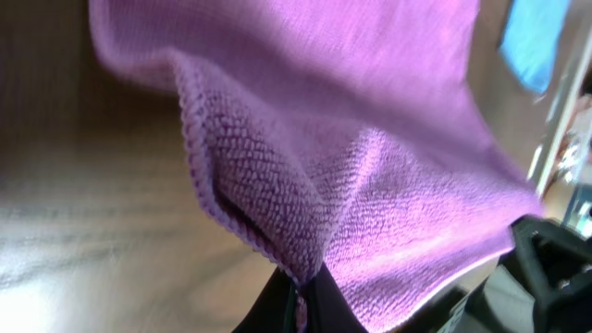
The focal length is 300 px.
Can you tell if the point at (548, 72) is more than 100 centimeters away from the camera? No
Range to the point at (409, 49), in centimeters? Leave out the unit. 23.0
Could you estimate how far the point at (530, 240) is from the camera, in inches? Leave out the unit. 9.4
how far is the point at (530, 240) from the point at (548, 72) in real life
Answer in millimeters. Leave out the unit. 447
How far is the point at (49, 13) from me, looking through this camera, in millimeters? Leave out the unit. 89
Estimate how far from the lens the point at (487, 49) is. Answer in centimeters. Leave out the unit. 34.5
